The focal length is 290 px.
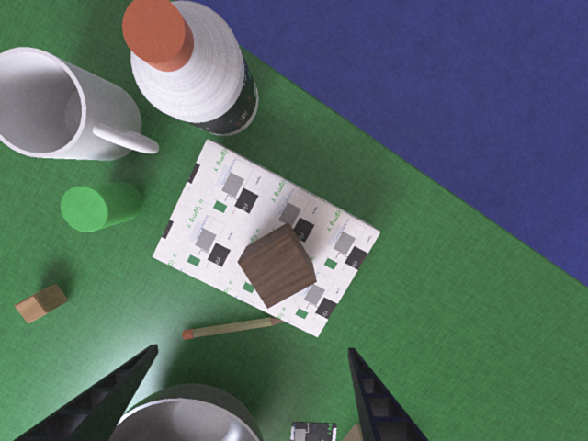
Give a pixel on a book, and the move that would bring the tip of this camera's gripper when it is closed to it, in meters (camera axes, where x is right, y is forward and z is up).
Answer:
[247, 213], offset (-0.023, 0.127, 0.068)

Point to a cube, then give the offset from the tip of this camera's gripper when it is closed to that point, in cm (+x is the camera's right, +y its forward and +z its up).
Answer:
(277, 265), offset (0.7, 8.9, 2.6)

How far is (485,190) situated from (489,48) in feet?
1.413

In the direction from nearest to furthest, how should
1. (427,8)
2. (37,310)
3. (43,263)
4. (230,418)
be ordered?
(37,310) < (43,263) < (230,418) < (427,8)

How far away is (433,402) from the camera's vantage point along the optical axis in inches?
13.32

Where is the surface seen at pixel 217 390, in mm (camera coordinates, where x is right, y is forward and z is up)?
(-78, 291, -174)

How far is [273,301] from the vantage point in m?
0.229

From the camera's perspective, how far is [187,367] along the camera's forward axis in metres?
0.327

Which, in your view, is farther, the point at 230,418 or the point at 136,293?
the point at 230,418

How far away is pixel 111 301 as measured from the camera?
0.312 meters

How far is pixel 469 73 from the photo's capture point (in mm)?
874

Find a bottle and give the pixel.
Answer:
(190, 64)

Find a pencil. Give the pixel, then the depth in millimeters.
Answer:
(230, 327), 309 millimeters

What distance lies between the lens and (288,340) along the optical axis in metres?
0.322

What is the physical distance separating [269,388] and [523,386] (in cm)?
29.7

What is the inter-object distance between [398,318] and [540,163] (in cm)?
95.9

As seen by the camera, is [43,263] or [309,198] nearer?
[309,198]

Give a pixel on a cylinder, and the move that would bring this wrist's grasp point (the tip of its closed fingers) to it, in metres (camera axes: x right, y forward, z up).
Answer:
(100,205), offset (-0.140, 0.101, 0.074)

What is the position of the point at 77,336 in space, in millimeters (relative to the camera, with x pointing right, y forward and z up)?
(-242, 319, -130)

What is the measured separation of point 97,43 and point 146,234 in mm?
185

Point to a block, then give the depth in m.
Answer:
(41,303), 0.282 m

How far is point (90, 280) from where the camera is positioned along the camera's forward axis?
307 millimetres

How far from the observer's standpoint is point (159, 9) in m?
0.136
